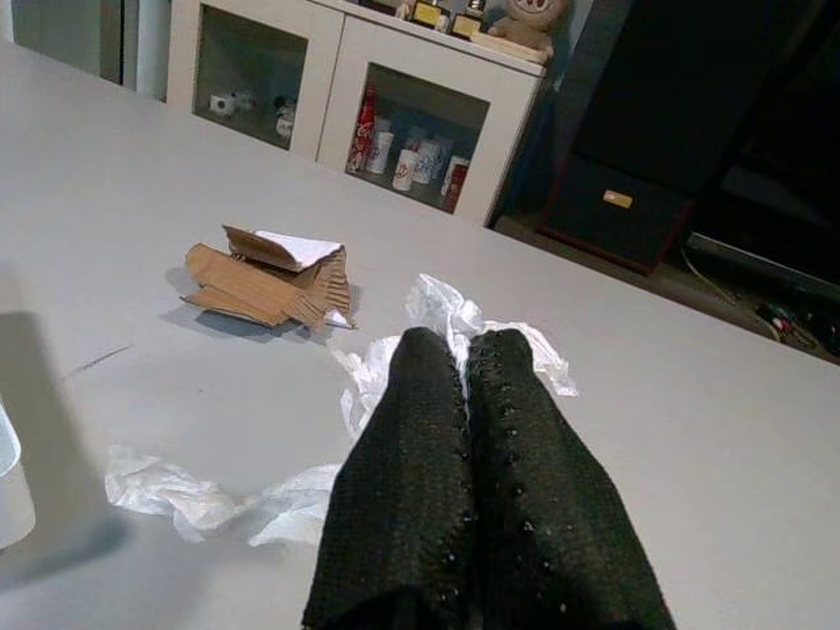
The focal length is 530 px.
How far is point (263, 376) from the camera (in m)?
0.278
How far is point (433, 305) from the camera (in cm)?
11.3
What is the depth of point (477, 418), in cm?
7.6
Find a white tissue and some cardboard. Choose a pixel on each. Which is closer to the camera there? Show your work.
White tissue: at (436, 305), depth ≈ 11.2 cm
Cardboard: at (257, 282), depth ≈ 32.0 cm
Comparison: 11.2 < 32.0
Answer: white tissue
